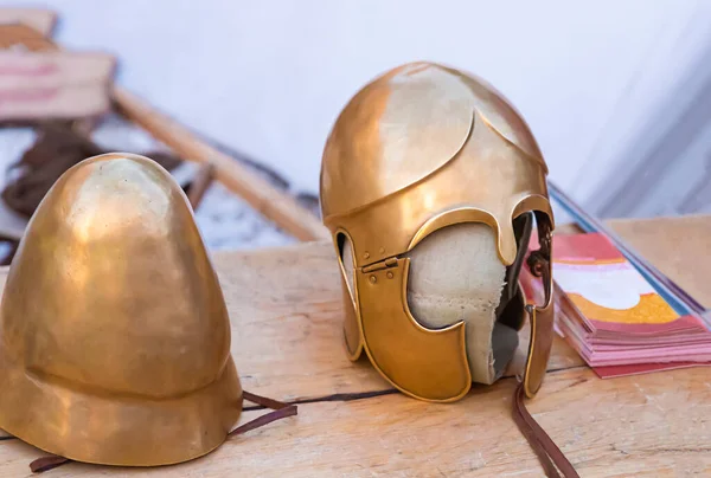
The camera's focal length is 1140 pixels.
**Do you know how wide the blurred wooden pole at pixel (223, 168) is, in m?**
Approximately 0.03 metres.

